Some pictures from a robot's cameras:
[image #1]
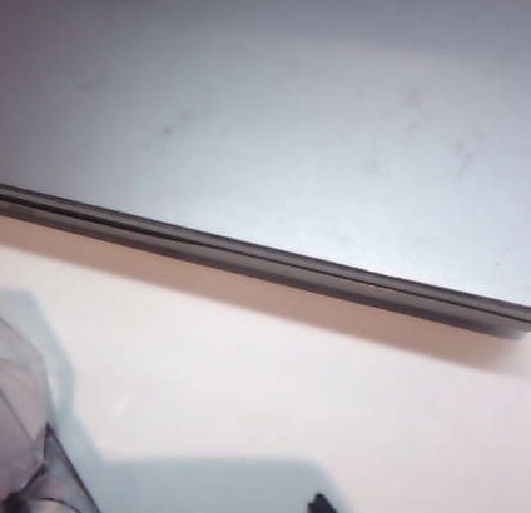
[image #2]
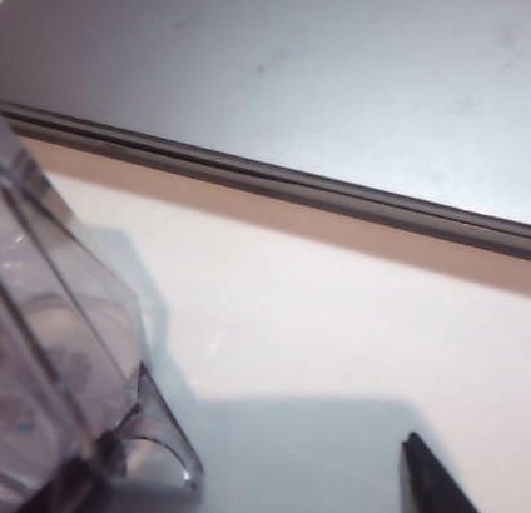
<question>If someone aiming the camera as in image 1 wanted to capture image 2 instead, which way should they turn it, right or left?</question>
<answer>left</answer>
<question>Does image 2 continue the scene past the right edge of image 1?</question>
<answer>no</answer>
